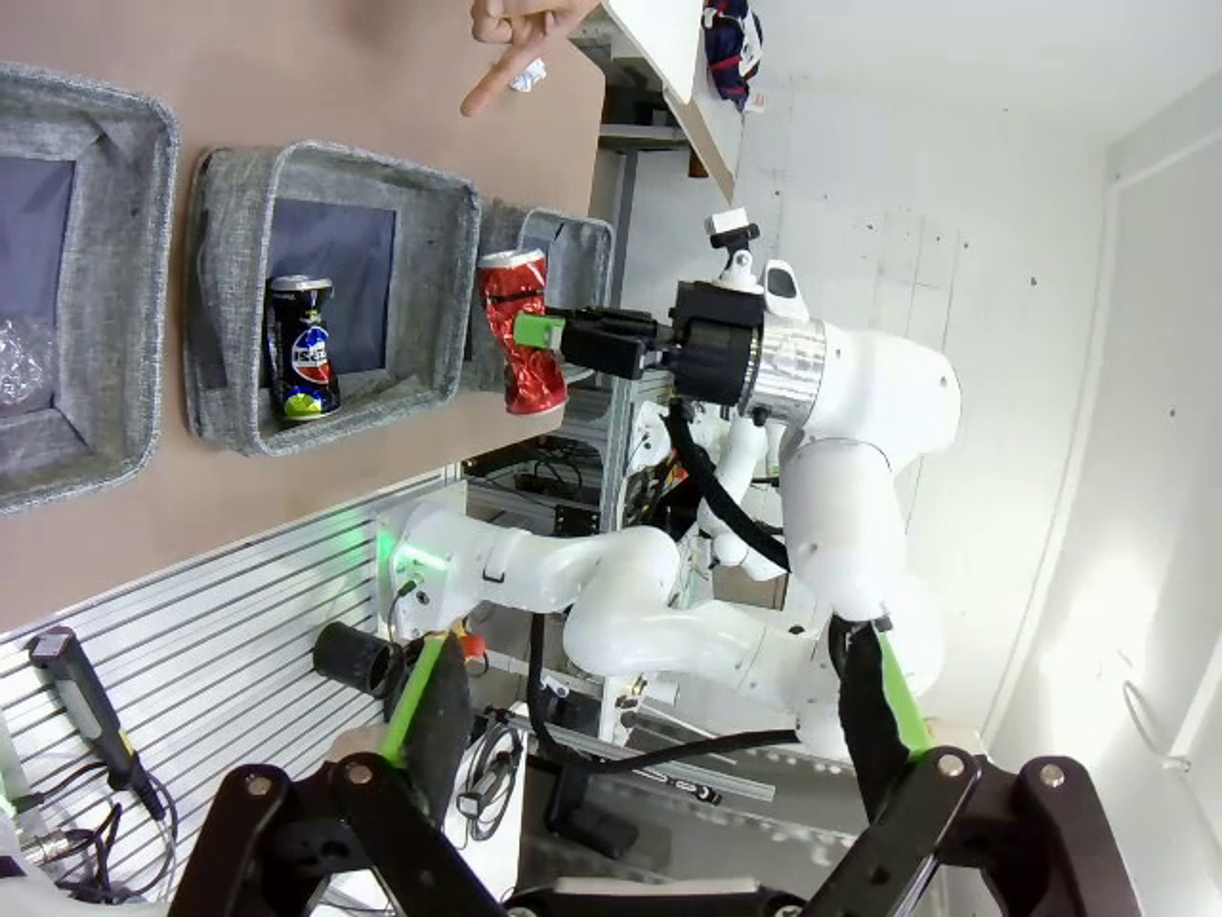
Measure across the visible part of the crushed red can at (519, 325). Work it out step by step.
Actual size ~ 12.4 cm
Opposite edges: (508, 253), (534, 413)
Size in the image = sqrt((534 - 508)**2 + (413 - 253)**2) = 162 px
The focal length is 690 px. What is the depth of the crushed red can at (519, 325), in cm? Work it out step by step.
Distance = focal length * actual size / size in the image = 690 * 12.4 / 162 = 52.8 cm
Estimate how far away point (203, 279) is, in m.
0.40
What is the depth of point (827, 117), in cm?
314.4
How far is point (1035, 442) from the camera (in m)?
3.03
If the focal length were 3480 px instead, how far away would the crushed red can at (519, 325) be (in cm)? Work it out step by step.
Distance = focal length * actual size / size in the image = 3480 * 12.4 / 162 = 266.4 cm
